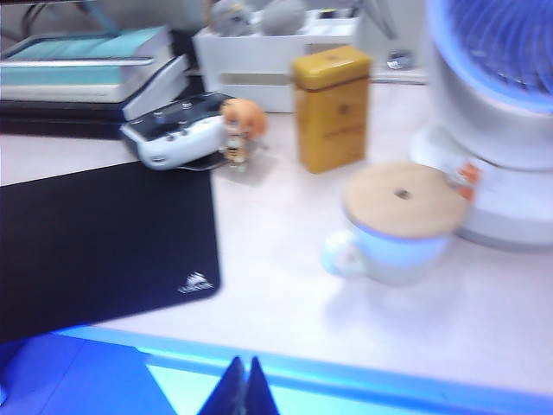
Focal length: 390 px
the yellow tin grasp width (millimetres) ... 89
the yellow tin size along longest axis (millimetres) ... 141
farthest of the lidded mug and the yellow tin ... yellow tin
